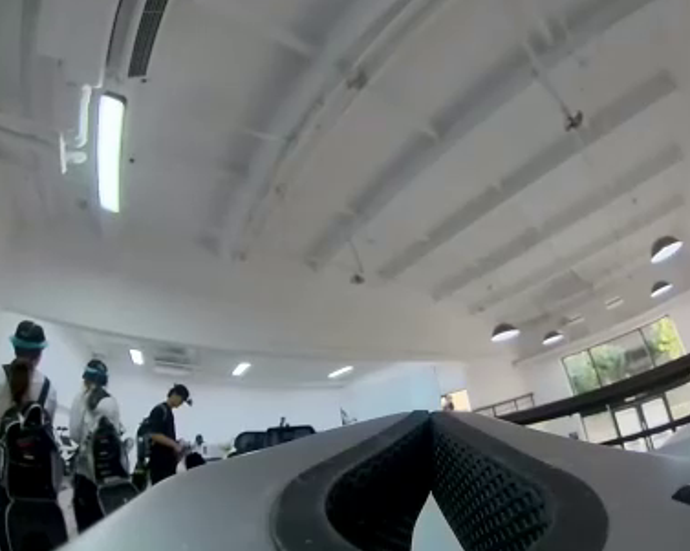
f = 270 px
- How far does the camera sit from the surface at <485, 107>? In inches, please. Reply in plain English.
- Seen from the camera, the surface at <485, 107> lies at a depth of 86.1 in.
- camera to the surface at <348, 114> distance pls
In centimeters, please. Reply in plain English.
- The surface at <348, 114> lies at roughly 237.5 cm from the camera.
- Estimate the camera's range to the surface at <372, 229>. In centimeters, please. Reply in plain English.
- The estimated depth of the surface at <372, 229> from the camera is 394.5 cm.
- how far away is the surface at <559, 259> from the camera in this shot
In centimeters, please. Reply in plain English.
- The surface at <559, 259> has a depth from the camera of 440.8 cm.
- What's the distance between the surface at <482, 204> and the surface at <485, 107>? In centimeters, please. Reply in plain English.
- The surface at <485, 107> lies at a distance from the surface at <482, 204> of about 154.2 cm.
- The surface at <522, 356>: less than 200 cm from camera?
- no
